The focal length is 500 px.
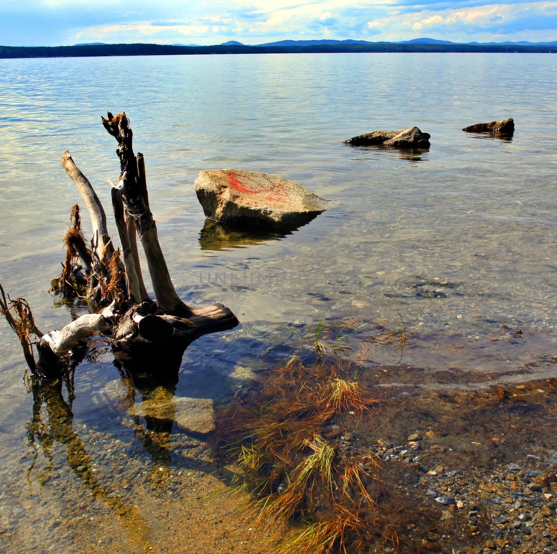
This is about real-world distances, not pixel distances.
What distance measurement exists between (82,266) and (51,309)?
2.33ft

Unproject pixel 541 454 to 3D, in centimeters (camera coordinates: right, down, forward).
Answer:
(188, 127, 356)

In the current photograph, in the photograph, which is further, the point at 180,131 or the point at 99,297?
the point at 180,131

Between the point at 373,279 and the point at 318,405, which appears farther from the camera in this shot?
the point at 373,279

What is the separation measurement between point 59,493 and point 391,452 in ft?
7.66

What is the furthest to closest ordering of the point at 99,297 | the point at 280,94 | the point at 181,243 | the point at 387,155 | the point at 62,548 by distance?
the point at 280,94
the point at 387,155
the point at 181,243
the point at 99,297
the point at 62,548

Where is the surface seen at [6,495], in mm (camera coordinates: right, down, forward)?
(-1846, 1482, 3387)

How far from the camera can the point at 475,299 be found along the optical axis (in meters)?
5.92

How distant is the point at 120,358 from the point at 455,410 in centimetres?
314

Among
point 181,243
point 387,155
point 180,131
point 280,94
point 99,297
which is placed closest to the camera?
point 99,297

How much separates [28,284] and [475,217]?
7617 mm

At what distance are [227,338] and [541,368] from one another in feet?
9.96

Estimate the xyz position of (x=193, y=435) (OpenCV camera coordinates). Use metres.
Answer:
(-0.67, 1.25, 3.93)

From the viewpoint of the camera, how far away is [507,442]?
3.69 meters

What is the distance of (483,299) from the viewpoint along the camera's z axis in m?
5.91

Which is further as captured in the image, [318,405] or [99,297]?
[99,297]

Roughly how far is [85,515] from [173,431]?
2.99ft

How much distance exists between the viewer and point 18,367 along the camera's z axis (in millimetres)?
4879

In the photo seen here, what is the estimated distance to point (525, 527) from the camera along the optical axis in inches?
119

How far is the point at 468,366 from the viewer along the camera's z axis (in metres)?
4.63

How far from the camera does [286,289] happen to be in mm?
6387

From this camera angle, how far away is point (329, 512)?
10.5 ft

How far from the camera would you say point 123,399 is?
4.37m
